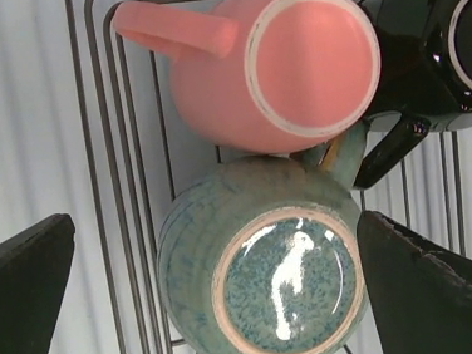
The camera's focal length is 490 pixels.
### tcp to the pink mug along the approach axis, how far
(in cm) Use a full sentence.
The fingertips would come level with the pink mug after a forward move of 6.4 cm.

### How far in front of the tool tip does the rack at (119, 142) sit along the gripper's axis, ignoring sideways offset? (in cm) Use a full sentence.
To be level with the rack, the gripper must still advance 11.8 cm.

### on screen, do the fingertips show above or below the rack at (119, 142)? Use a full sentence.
The fingertips appear below the rack at (119, 142) in the photo.

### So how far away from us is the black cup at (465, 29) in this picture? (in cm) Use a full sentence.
The z-distance from the camera to the black cup is 19.4 cm.

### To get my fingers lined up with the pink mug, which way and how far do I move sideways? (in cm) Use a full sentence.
The lateral offset of the pink mug from the gripper fingertips is 2.3 cm right.

